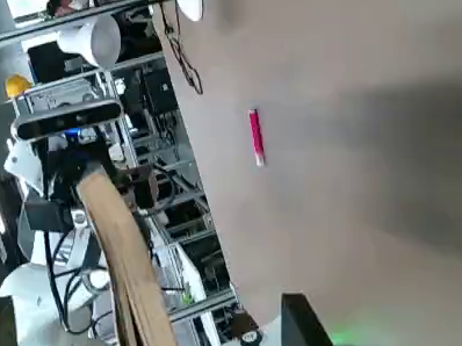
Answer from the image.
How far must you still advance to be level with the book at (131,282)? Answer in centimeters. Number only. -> 4.9
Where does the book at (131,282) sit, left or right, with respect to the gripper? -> left
